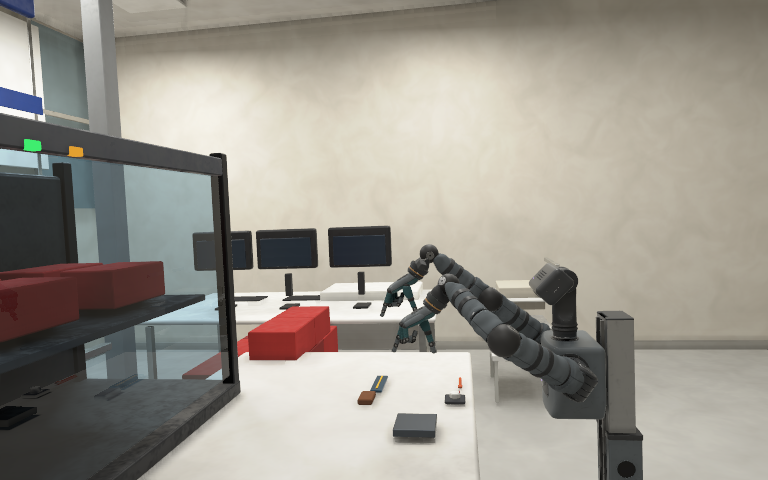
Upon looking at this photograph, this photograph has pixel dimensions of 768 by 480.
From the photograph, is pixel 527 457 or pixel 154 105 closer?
pixel 527 457

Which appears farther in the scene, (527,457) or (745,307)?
(745,307)

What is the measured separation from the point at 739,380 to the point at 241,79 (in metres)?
5.68

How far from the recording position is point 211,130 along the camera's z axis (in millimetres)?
5938

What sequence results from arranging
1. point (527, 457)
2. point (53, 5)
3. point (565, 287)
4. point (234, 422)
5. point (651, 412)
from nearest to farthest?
point (565, 287)
point (234, 422)
point (527, 457)
point (651, 412)
point (53, 5)

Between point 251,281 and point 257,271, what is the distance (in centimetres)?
13.9

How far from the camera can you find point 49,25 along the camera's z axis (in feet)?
18.34

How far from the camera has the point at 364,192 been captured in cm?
572.5

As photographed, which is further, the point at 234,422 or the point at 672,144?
the point at 672,144

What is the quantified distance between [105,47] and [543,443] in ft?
12.63

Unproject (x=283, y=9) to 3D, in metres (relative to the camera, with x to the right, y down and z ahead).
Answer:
(-1.051, -2.411, 5.412)

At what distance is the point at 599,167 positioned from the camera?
210.74 inches

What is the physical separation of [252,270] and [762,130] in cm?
551.6

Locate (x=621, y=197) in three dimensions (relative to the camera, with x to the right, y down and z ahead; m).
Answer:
(2.451, -0.439, 5.340)

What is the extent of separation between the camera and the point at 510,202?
550.4 cm

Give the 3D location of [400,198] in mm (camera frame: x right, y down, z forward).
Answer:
(181, -455, 5671)

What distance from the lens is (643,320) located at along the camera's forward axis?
538.2 cm

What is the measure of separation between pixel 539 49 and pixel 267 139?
10.125 feet

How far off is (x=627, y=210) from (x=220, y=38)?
481.8 cm

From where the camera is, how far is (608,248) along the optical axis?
538.9 cm

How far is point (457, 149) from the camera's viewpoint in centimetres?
555.0

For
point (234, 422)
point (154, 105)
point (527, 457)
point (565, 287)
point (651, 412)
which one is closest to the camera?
point (565, 287)

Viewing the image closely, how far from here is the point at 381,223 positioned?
5719 mm
